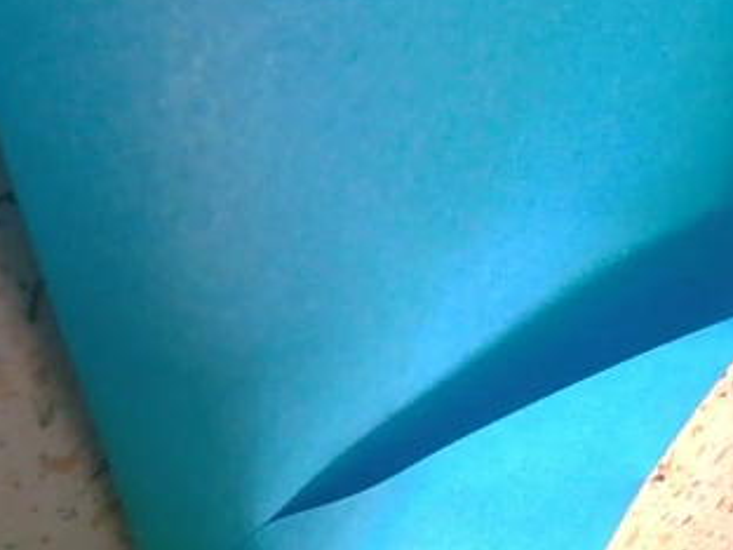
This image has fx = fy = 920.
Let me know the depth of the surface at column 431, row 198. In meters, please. 0.082 meters
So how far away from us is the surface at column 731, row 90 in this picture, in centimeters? 10.5 centimeters
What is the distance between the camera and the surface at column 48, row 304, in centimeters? 6.2 centimeters
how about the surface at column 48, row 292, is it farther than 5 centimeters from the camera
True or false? true
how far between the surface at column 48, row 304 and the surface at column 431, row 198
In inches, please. 1.4 inches
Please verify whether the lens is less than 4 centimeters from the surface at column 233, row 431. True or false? false
